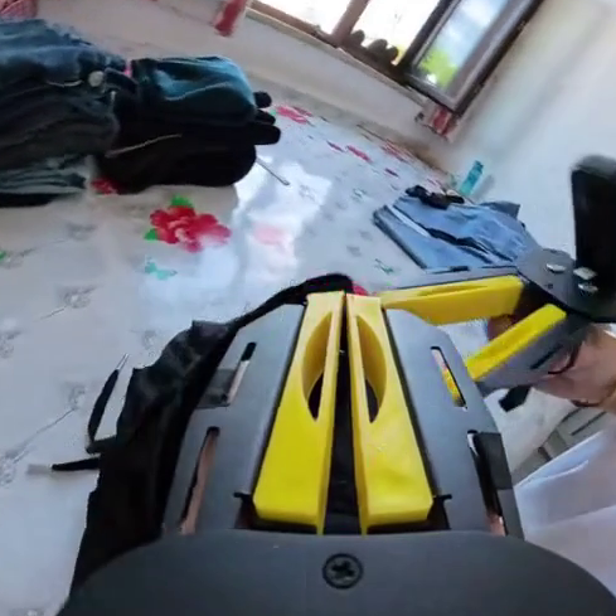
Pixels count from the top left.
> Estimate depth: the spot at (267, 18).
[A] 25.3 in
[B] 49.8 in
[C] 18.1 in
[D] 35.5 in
B
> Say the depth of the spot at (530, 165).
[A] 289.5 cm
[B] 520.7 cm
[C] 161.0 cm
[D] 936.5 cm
C
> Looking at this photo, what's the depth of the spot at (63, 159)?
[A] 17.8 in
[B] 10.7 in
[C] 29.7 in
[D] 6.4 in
A
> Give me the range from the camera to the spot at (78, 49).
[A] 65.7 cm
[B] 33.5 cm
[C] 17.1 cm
B
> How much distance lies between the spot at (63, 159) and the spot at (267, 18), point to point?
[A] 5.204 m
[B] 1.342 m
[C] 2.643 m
B
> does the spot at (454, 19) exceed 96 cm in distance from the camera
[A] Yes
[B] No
A
